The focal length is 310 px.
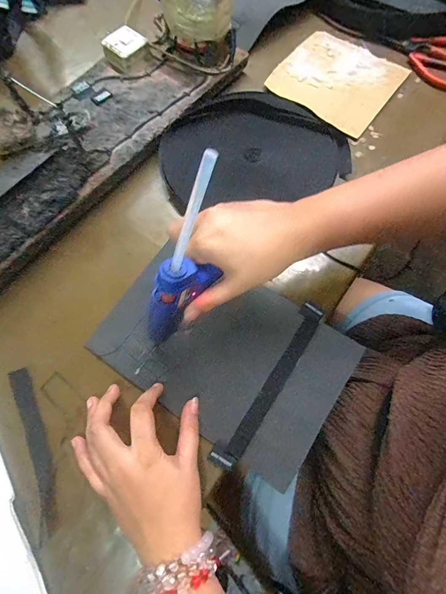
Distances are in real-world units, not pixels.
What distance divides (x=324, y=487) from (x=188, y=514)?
0.486 ft

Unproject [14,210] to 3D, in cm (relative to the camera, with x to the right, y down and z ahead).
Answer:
(-22.8, -9.5, 34.2)

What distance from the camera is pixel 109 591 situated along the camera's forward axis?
276 millimetres

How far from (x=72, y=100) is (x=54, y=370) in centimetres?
34.5

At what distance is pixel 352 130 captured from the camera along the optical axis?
0.429m

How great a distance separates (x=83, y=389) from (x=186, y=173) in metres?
0.275

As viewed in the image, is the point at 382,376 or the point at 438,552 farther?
the point at 382,376

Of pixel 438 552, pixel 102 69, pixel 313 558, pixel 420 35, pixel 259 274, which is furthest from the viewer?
pixel 420 35

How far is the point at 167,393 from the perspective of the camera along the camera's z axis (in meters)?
0.312

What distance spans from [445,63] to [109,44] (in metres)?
0.490

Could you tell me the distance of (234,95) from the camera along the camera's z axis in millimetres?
423

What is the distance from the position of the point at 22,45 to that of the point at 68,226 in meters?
0.372

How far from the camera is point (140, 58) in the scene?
416mm

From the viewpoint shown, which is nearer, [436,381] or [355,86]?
[436,381]

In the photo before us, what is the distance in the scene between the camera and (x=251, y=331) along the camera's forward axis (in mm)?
338

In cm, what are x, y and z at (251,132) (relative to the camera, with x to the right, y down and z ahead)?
(3.7, -21.3, 40.2)

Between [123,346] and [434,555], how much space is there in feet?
0.927

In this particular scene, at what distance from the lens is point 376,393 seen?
31.8 centimetres

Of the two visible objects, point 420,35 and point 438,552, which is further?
point 420,35

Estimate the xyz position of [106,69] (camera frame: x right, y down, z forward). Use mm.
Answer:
(-159, -310, 424)

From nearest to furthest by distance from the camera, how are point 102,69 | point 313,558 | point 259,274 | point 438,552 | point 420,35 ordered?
point 438,552, point 259,274, point 313,558, point 102,69, point 420,35

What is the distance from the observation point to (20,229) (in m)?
0.335

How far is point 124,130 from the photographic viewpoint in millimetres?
391
